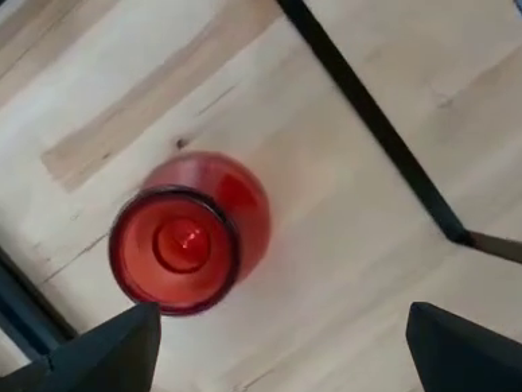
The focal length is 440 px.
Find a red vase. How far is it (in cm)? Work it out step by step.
Location: (191, 228)
Edge pixels: (142, 187), (237, 282)
Size in pixels = √((237 − 142)² + (282 − 187)²) = 134 px
Actual size ≈ 4.2 cm
Depth = focal length × actual size / size in pixels = 440 × 4.2 / 134 = 13.8 cm
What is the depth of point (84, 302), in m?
0.247
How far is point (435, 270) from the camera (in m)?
0.243
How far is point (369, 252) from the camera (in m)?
0.241
